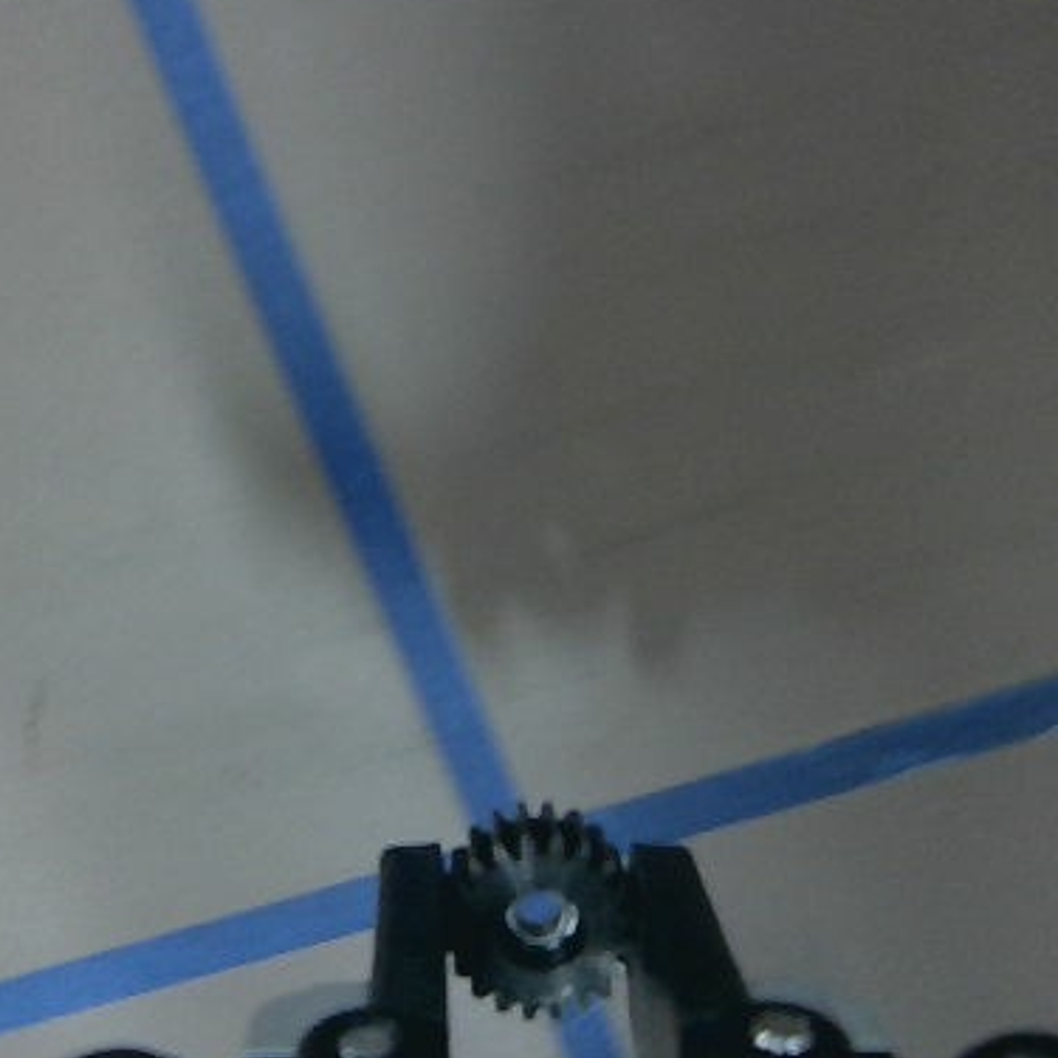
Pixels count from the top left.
How far is the small black toothed bearing gear from me, looking through this camera? Answer in cm.
Answer:
14.3 centimeters
Measure the width of the small black toothed bearing gear from the image. Answer in cm.
Answer:
1.8 centimeters
